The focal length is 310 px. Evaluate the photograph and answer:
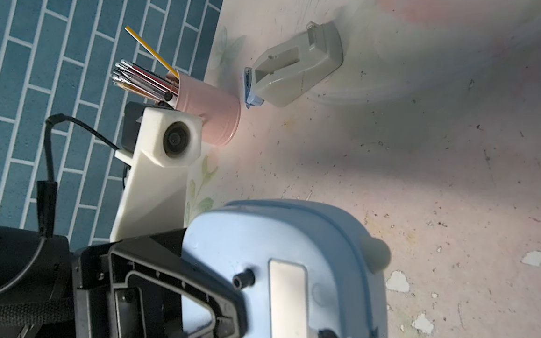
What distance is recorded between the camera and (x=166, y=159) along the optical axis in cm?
17.3

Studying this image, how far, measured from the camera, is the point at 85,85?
55.2 cm

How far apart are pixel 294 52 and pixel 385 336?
1.128ft

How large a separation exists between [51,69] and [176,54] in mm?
239

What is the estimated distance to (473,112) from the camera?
0.933 ft

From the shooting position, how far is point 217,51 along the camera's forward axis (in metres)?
0.625

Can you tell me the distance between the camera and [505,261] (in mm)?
252

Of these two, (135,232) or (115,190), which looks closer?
(135,232)

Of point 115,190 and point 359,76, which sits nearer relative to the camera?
point 359,76

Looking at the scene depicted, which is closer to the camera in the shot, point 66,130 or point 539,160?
point 539,160

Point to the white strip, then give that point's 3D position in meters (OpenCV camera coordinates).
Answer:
(286, 311), at (0.005, 0.049, 0.118)

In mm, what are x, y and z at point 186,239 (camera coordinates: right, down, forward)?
(-41, 32, 151)

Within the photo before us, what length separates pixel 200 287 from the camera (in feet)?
0.441

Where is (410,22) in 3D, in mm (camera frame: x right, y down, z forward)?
(143, -141, 338)

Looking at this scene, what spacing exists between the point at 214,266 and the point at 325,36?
1.065 ft

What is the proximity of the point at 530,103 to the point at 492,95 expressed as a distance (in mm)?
26

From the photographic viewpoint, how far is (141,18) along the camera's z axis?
0.596 metres

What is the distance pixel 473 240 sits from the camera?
268 mm
